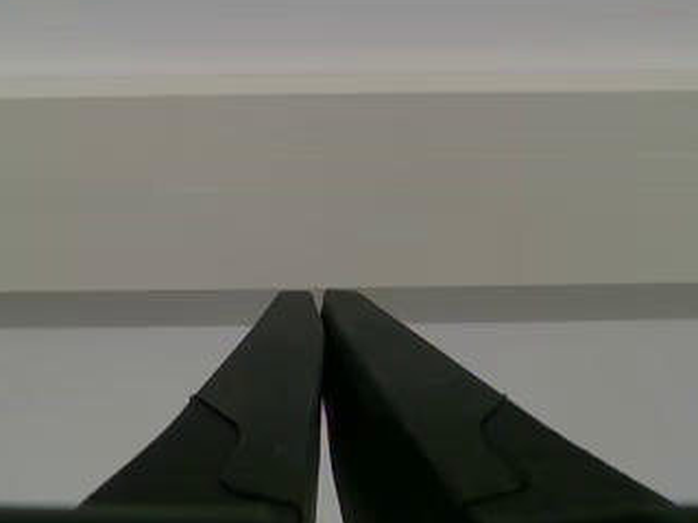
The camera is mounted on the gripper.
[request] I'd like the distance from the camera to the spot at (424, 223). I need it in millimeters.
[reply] I'd say 475 millimeters.
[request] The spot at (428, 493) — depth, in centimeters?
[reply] 6.7 centimeters, roughly.
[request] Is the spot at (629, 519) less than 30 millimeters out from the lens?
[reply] Nope.
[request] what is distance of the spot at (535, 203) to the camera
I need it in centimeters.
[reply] Somewhere near 47.5 centimeters.
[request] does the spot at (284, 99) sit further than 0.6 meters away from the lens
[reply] Nope.
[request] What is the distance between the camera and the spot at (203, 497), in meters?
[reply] I'd say 0.058 meters.
